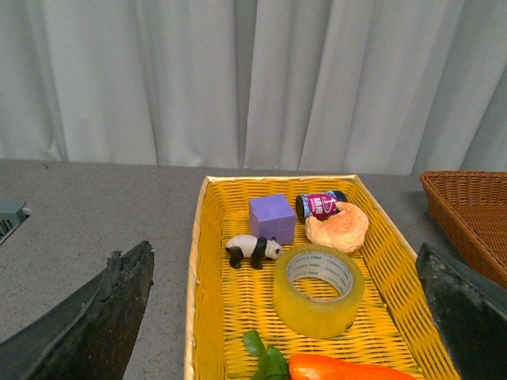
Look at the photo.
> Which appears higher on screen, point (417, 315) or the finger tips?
The finger tips.
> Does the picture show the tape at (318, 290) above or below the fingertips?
Below.
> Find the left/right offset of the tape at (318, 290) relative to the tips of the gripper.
Right by 7.9 cm.
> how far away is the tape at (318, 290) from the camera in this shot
Roughly 43.3 cm.
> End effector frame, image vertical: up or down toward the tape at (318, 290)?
Down.
